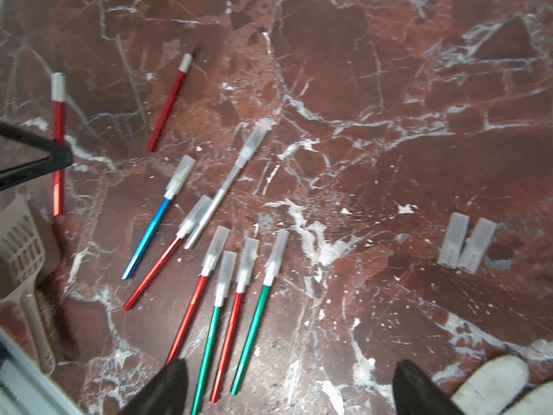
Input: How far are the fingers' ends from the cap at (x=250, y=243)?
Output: approx 6.3 inches
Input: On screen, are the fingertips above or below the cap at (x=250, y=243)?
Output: below
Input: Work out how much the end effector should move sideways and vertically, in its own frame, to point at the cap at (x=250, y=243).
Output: left by 1.4 inches / down by 1.7 inches
